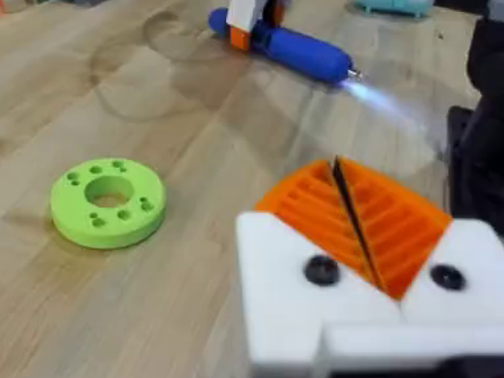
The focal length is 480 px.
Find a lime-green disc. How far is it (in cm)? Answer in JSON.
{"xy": [107, 194], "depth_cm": 39.4}
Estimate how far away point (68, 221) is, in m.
0.347
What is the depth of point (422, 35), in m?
0.755
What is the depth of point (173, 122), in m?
0.492
